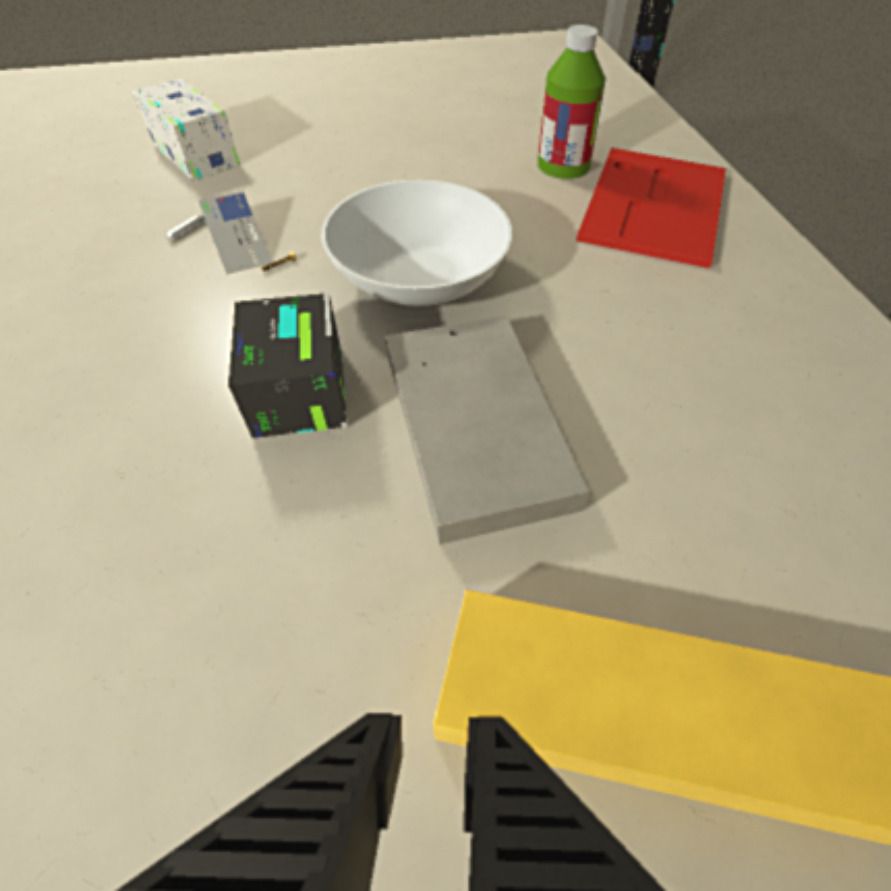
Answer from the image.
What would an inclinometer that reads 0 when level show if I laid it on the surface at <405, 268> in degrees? 0
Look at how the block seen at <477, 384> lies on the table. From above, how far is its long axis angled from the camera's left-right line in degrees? 76
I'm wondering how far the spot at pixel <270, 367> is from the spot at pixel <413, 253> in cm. 24.1
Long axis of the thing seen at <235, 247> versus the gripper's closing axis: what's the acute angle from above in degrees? 62
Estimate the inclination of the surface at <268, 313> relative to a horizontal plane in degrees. 0
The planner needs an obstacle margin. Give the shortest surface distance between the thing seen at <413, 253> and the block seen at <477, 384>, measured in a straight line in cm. 2.7
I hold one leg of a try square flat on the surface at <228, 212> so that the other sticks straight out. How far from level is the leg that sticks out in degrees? 70
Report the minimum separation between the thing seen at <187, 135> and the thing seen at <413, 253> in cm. 21.3
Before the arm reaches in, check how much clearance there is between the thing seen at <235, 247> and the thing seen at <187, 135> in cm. 10.1
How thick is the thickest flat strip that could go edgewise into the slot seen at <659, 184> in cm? 1.9
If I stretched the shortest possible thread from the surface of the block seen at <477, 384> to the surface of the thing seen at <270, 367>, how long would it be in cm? 3.8
